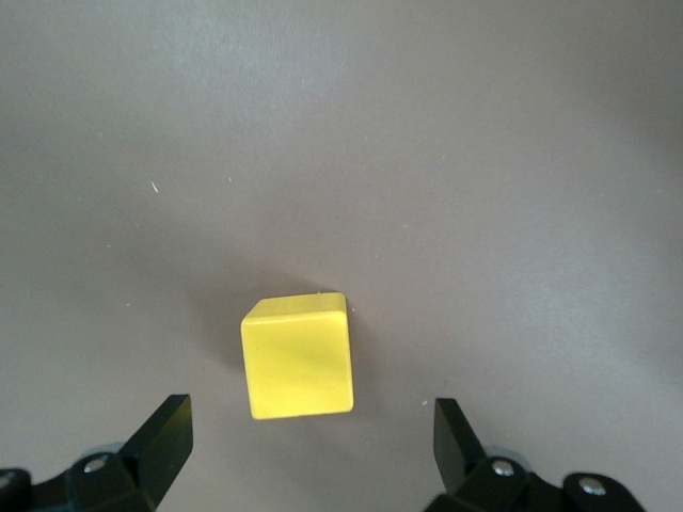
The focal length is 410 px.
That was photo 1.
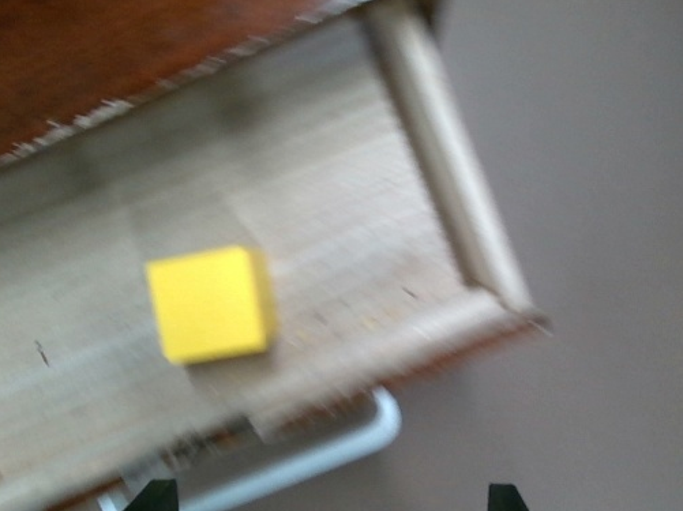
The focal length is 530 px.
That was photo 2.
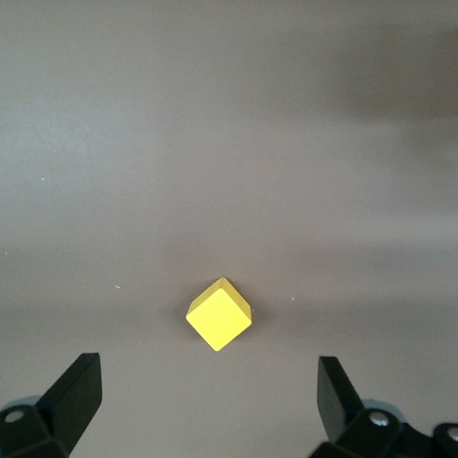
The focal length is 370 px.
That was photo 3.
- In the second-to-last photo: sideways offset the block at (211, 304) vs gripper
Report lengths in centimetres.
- 6.5 cm left
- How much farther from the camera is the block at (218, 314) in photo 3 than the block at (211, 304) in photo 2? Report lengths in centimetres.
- 11.1 cm
